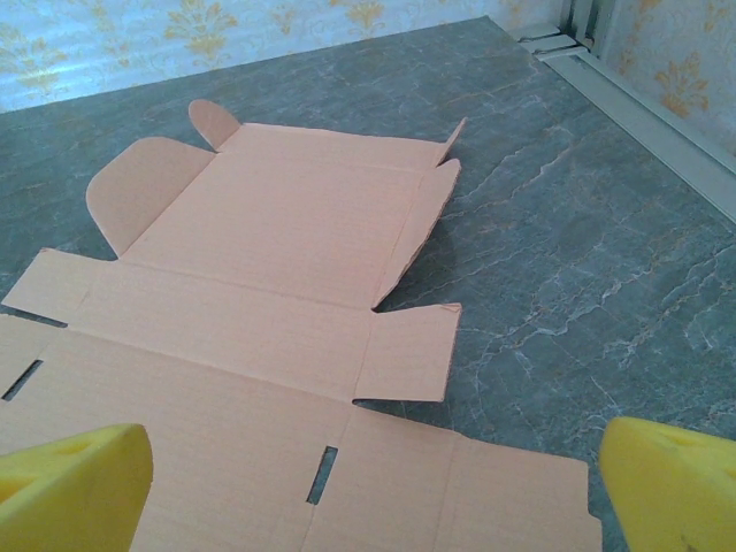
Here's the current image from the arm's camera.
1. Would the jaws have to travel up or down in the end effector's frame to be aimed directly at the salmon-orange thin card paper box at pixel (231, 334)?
down
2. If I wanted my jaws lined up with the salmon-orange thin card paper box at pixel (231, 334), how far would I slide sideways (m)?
0.064 m left
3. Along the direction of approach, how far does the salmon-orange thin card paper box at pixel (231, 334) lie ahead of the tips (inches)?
approximately 4.0 in
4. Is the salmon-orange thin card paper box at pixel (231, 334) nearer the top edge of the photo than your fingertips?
yes
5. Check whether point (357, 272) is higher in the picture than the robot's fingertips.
yes
